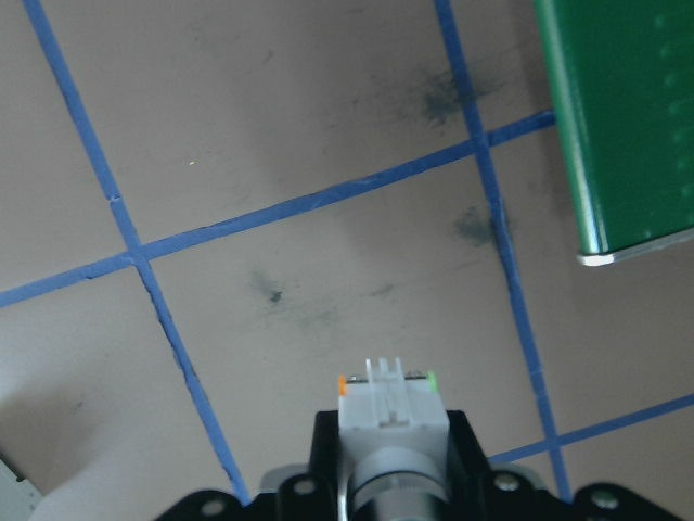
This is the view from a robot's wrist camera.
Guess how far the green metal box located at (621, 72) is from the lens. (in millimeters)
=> 262 mm
